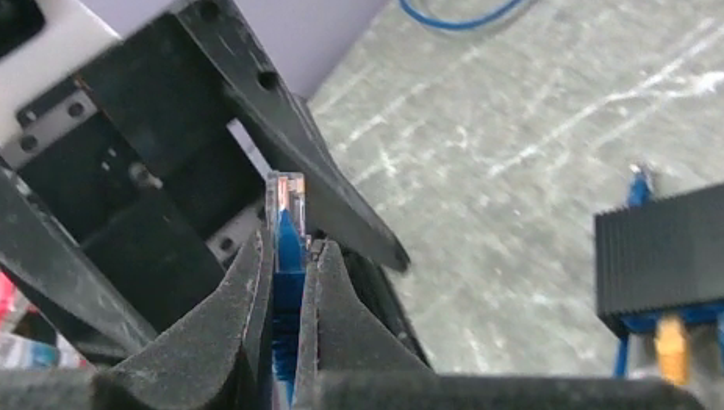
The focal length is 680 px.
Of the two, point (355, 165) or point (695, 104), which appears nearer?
point (695, 104)

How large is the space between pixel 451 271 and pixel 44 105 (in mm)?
348

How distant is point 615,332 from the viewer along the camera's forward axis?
1.273ft

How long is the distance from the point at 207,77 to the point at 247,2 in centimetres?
51.7

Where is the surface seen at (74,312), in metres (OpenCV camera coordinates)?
(-0.088, 0.033, 0.204)

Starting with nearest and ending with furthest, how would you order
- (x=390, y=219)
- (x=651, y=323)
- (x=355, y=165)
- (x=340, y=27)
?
(x=651, y=323) < (x=390, y=219) < (x=355, y=165) < (x=340, y=27)

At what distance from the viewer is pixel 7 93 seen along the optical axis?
0.229m

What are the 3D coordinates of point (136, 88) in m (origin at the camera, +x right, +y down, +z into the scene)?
(-0.081, -0.042, 0.237)

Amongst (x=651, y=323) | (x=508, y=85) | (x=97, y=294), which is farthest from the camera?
(x=508, y=85)

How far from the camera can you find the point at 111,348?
8.38 inches

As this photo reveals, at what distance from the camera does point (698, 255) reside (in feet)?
1.174

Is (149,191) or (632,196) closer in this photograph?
(149,191)

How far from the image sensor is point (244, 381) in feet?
0.237

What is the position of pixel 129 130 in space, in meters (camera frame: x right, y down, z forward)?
(-0.084, -0.027, 0.238)

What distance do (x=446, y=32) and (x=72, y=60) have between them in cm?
46.3

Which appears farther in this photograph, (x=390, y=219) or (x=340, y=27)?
(x=340, y=27)

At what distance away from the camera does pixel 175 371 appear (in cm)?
7.6

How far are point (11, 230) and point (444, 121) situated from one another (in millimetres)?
436

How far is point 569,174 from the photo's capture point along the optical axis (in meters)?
0.471

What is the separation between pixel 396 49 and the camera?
701 mm

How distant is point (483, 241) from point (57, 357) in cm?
60.0

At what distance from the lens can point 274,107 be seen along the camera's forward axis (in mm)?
231
